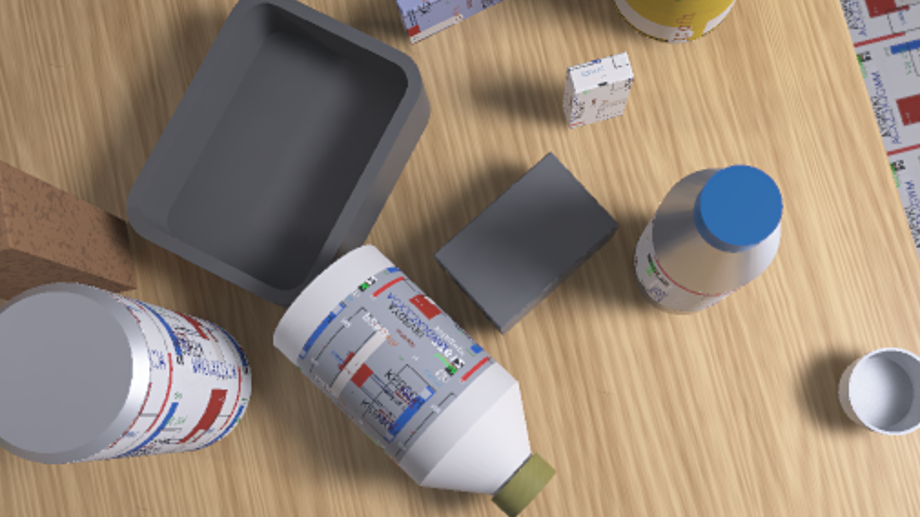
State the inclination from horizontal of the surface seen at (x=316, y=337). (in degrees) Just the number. 26
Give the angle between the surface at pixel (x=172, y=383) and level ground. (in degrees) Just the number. 90
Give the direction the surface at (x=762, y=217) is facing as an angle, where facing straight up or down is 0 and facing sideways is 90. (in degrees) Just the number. 0
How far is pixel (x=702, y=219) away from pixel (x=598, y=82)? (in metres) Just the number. 0.113
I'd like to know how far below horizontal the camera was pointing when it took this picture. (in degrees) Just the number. 78
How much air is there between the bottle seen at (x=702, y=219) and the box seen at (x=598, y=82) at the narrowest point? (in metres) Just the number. 0.059
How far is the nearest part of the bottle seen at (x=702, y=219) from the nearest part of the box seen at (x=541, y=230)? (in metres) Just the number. 0.012
